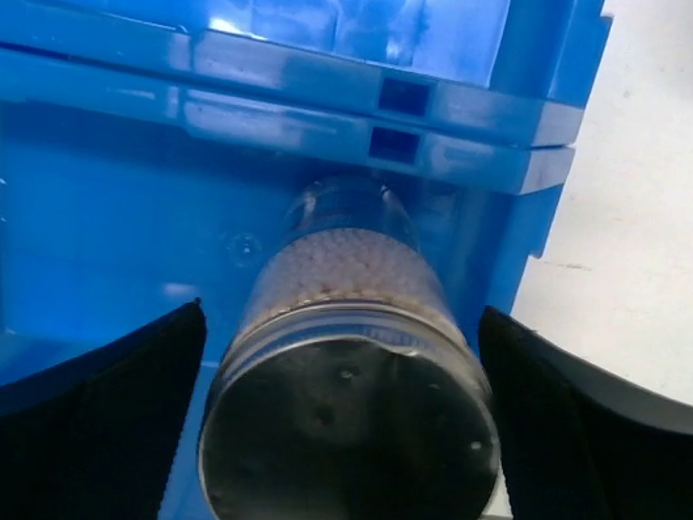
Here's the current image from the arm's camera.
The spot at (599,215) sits 0.236 metres from the camera.
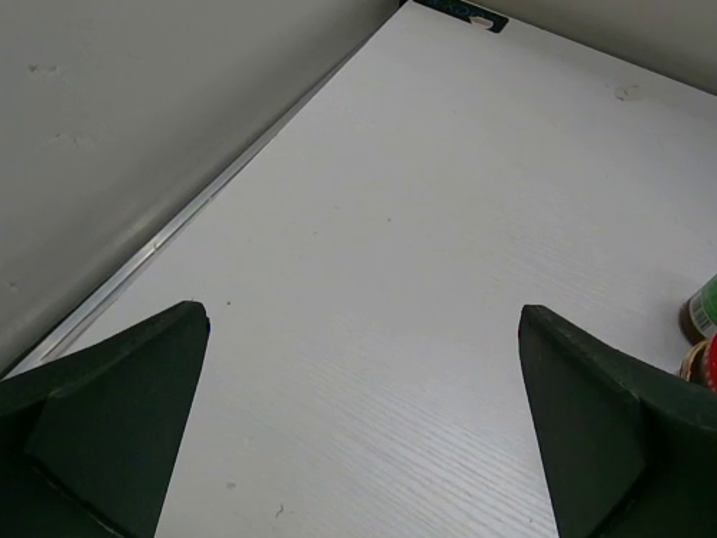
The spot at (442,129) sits 0.530 metres from the camera.
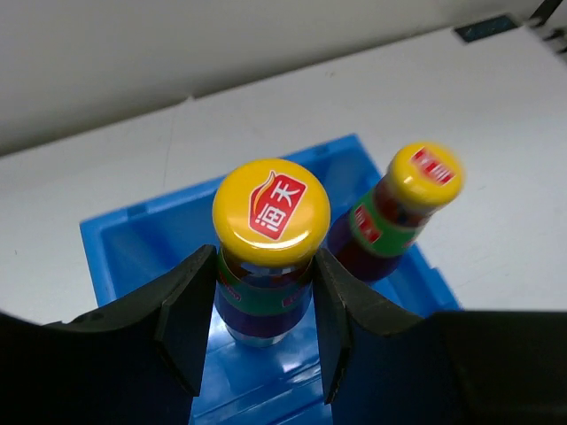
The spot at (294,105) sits 0.418 metres from the camera.
